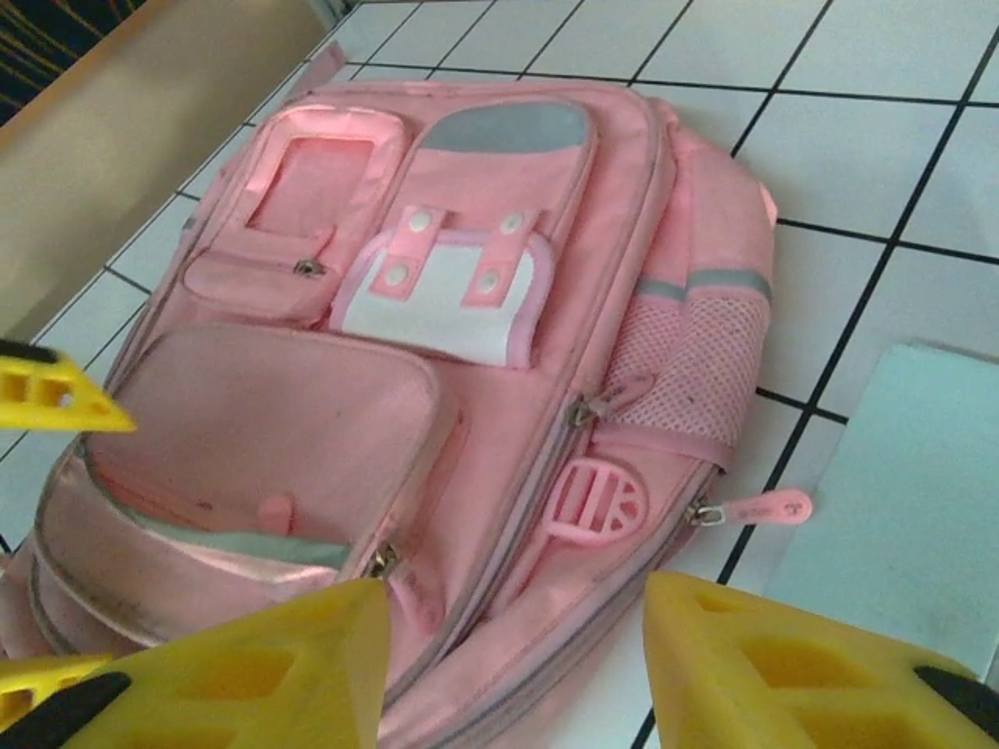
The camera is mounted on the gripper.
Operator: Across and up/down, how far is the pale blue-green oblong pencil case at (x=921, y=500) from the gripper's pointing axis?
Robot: right 5.7 in, then down 2.4 in
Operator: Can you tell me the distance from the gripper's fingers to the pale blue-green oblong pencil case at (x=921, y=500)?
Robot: around 7.5 in
